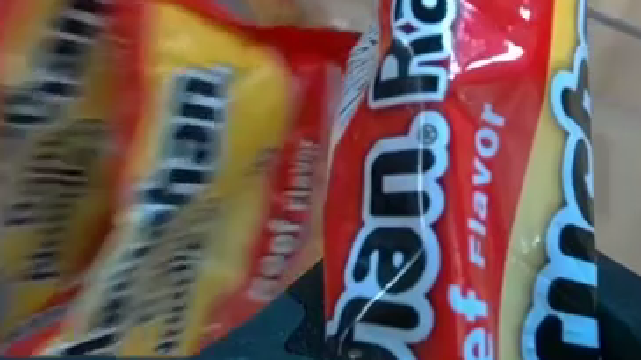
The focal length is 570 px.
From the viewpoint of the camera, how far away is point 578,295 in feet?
0.192

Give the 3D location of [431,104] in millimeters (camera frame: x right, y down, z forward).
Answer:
(12, -8, 61)

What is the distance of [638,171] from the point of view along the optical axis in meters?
0.195

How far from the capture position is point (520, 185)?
6.0 cm

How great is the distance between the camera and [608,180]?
198 mm

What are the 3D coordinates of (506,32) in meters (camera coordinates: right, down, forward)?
(0.021, -0.017, 0.062)

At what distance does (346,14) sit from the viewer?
216 mm

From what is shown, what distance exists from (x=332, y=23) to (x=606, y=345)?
0.174m

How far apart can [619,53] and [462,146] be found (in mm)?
167

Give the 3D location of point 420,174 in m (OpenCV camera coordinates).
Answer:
(0.011, -0.001, 0.060)

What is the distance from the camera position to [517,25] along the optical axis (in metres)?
0.062

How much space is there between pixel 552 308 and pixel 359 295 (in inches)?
0.80

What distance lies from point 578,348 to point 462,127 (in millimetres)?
26

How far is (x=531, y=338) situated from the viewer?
2.24 inches

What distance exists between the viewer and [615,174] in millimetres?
197

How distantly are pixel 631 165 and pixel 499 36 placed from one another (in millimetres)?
163

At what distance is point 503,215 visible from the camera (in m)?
0.059

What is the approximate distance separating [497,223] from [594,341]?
16mm
